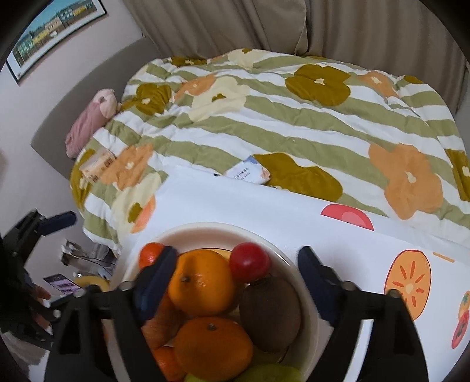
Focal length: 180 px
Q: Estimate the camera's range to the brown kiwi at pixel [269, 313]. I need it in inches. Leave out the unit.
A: 4.4
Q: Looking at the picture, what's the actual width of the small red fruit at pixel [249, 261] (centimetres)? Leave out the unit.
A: 3.1
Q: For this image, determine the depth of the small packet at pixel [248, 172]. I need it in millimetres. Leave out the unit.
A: 439
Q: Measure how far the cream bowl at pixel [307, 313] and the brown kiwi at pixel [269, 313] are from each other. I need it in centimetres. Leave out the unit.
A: 3.1
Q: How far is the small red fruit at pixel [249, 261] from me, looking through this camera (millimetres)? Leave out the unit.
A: 128
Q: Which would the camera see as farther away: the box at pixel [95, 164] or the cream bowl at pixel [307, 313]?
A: box
